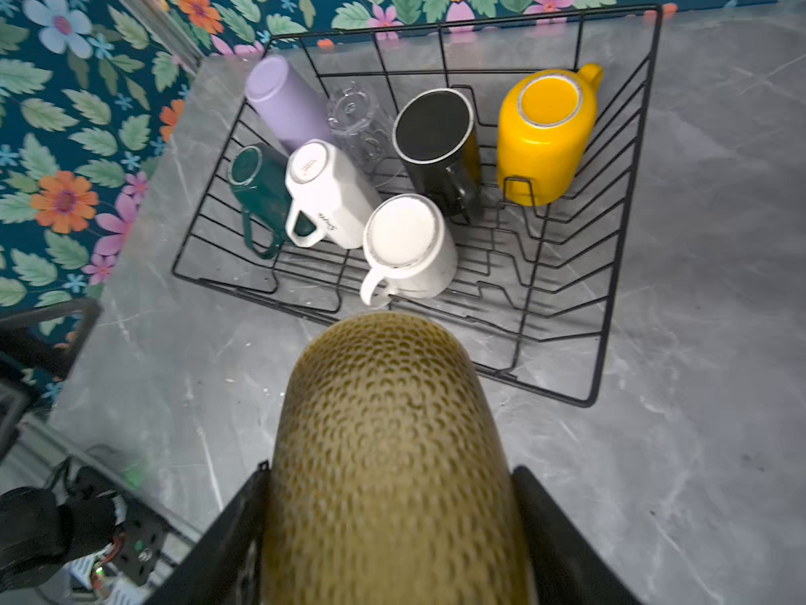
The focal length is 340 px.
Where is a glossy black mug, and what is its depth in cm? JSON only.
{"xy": [433, 129], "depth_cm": 32.2}
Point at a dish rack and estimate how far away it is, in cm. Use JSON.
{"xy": [524, 305], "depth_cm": 37.1}
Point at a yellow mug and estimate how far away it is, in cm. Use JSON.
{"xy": [548, 112], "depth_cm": 28.8}
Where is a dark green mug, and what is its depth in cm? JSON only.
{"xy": [259, 165], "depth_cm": 36.7}
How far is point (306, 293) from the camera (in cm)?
47.1
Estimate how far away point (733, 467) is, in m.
0.282
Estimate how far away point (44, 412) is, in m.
0.608
